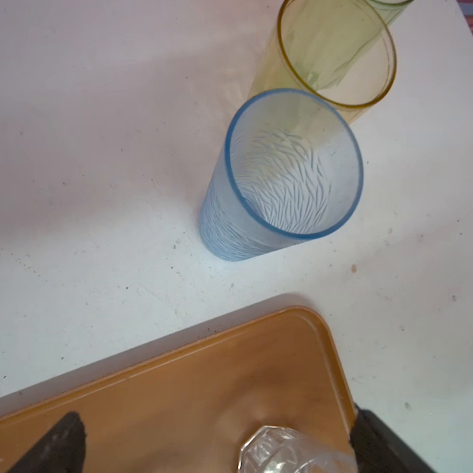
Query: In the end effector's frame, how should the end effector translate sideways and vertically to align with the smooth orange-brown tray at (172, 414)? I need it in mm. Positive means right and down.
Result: -36, 147
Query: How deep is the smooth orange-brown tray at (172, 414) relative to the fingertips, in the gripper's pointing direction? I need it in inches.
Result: 4.7
